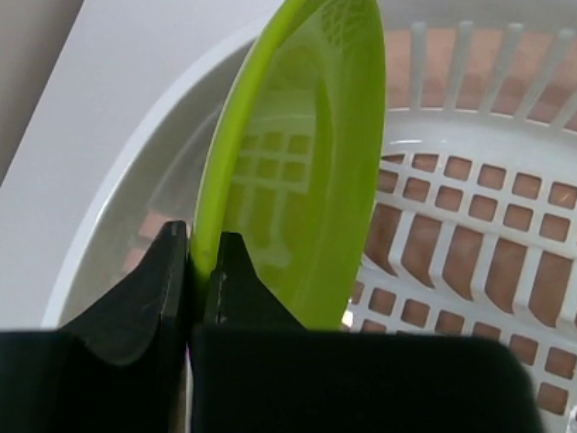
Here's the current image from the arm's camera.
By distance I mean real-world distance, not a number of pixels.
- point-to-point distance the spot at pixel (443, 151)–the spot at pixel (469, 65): 91 mm.
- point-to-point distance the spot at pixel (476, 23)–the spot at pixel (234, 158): 202 mm.
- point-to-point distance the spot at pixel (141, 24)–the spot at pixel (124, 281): 417 mm.
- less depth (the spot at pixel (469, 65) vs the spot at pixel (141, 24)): The spot at pixel (469, 65).
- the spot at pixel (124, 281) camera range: 101 mm.
